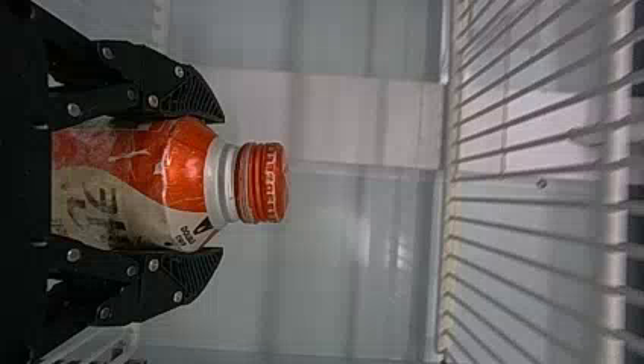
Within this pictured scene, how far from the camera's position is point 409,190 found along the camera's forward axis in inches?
12.88

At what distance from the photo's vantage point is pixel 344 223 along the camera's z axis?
32.4 cm

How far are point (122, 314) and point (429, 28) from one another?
0.345m

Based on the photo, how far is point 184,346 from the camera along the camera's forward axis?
316 millimetres

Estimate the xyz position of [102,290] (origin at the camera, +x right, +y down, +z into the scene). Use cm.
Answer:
(-7.7, 3.8, 11.2)

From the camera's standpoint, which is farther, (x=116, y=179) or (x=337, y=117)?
(x=337, y=117)

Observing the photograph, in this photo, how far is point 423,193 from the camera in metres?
0.328

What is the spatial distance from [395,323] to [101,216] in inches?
10.98

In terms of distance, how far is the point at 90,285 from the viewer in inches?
4.32

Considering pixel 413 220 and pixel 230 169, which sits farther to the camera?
pixel 413 220

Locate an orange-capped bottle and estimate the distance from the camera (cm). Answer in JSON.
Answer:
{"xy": [183, 166], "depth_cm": 13.5}

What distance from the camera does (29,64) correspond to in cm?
8.1

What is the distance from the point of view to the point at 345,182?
1.064 feet

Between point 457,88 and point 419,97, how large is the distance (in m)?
0.034

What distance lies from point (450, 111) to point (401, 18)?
11.1 centimetres

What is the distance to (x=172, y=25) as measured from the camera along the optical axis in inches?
12.66

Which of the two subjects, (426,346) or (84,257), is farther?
(426,346)

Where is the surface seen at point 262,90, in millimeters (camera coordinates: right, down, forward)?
(-61, -85, 309)
